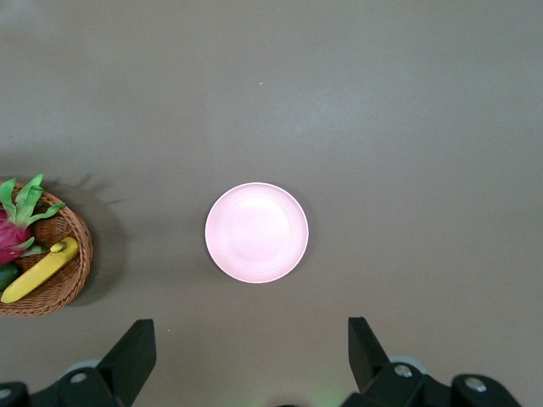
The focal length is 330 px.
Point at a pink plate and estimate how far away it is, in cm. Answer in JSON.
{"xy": [255, 231], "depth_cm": 64.4}
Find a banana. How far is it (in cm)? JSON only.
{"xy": [38, 270], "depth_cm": 59.2}
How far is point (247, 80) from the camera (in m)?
0.617
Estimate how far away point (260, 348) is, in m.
0.687
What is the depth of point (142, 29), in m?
0.601
